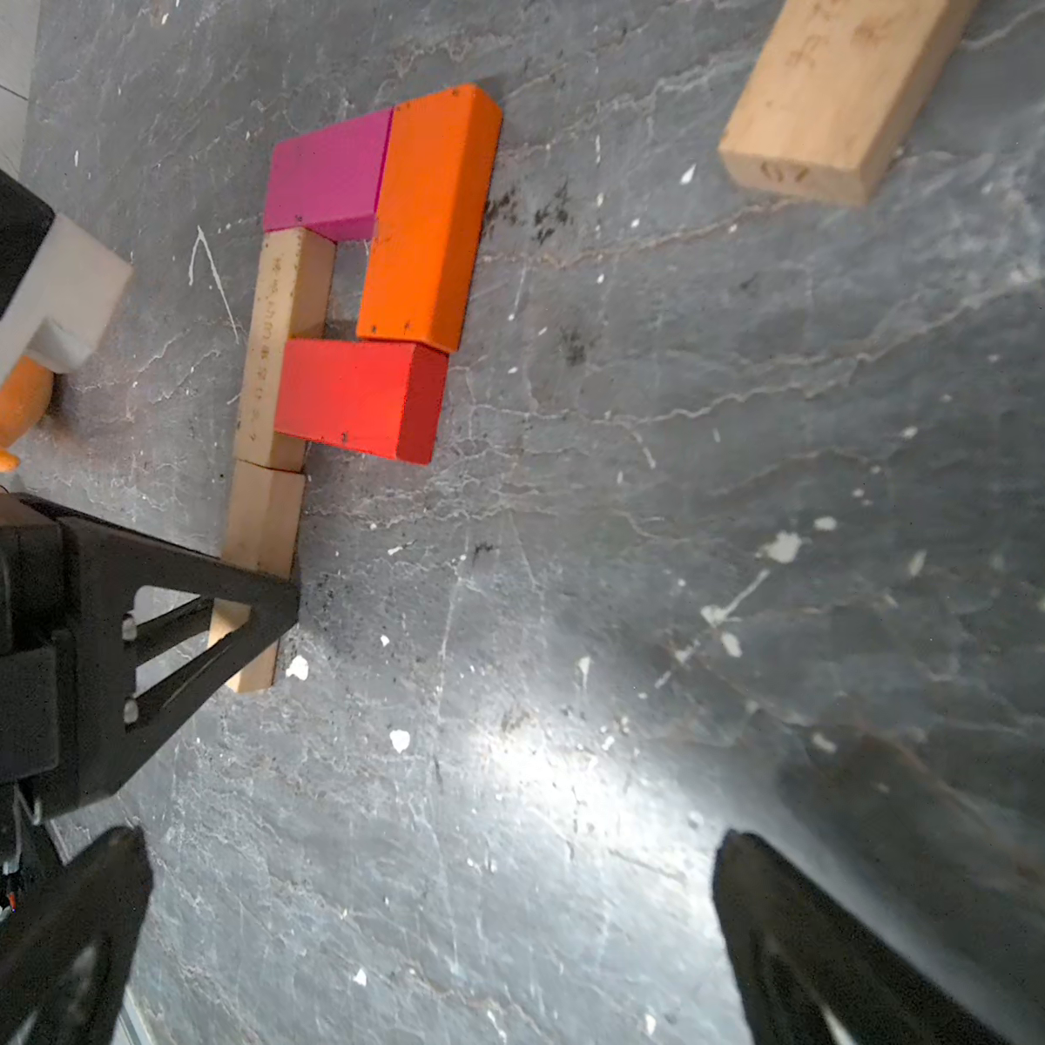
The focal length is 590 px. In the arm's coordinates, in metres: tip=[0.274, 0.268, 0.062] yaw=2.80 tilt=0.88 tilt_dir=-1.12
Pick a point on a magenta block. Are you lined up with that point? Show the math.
Magenta block: pixel (327, 165)
Going straight down, the gripper lands at: (594, 779)
Gap right in the picture ≈ -0.076 m
Gap up in the picture ≈ 0.165 m
Picture right, in the arm's axes = (cos(yaw), sin(yaw)) = (cos(2.80), sin(2.80)) = (-0.942, 0.335)
Picture up, in the arm's axes = (-sin(yaw), cos(yaw)) = (-0.335, -0.942)
Move = gap right · picture right + gap up · picture up = -0.076 · (-0.942, 0.335) + 0.165 · (-0.335, -0.942) = (0.016, -0.181) m
Goal = tip + move = (0.274, 0.268) + (0.016, -0.181) = (0.290, 0.087) m
Length of the move = √(0.016² + (-0.181)²) = 0.182 m
Lined up (within 0.02 m)? 0.182 ≥ 0.02, so no
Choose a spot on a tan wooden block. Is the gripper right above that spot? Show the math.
Tan wooden block: pixel (850, 63)
Going straight down, the gripper lands at: (594, 779)
Gap right in the picture ≈ 0.058 m
Gap up in the picture ≈ 0.121 m
Picture right, in the arm's axes = (cos(yaw), sin(yaw)) = (cos(2.80), sin(2.80)) = (-0.942, 0.335)
Picture up, in the arm's axes = (-sin(yaw), cos(yaw)) = (-0.335, -0.942)
Move = gap right · picture right + gap up · picture up = 0.058 · (-0.942, 0.335) + 0.121 · (-0.335, -0.942) = (-0.095, -0.095) m
Goal = tip + move = (0.274, 0.268) + (-0.095, -0.095) = (0.179, 0.173) m
Length of the move = √((-0.095)² + (-0.095)²) = 0.134 m
Lined up (within 0.02 m)? 0.134 ≥ 0.02, so no
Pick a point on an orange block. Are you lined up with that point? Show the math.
Orange block: pixel (444, 132)
Going straight down, the gripper lands at: (594, 779)
Gap right in the picture ≈ -0.029 m
Gap up in the picture ≈ 0.152 m
Picture right, in the arm's axes = (cos(yaw), sin(yaw)) = (cos(2.80), sin(2.80)) = (-0.942, 0.335)
Picture up, in the arm's axes = (-sin(yaw), cos(yaw)) = (-0.335, -0.942)
Move = gap right · picture right + gap up · picture up = -0.029 · (-0.942, 0.335) + 0.152 · (-0.335, -0.942) = (-0.024, -0.153) m
Goal = tip + move = (0.274, 0.268) + (-0.024, -0.153) = (0.250, 0.115) m
Length of the move = √((-0.024)² + (-0.153)²) = 0.155 m
Lined up (within 0.02 m)? 0.155 ≥ 0.02, so no
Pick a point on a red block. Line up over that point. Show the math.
Red block: pixel (357, 389)
Going straight down, the gripper lands at: (594, 779)
Gap right in the picture ≈ -0.064 m
Gap up in the picture ≈ 0.095 m
Picture right, in the arm's axes = (cos(yaw), sin(yaw)) = (cos(2.80), sin(2.80)) = (-0.942, 0.335)
Picture up, in the arm's axes = (-sin(yaw), cos(yaw)) = (-0.335, -0.942)
Move = gap right · picture right + gap up · picture up = -0.064 · (-0.942, 0.335) + 0.095 · (-0.335, -0.942) = (0.028, -0.111) m
Goal = tip + move = (0.274, 0.268) + (0.028, -0.111) = (0.302, 0.157) m
Length of the move = √(0.028² + (-0.111)²) = 0.114 m
Lined up to begin with (within 0.02 m)? 0.114 ≥ 0.02, so no
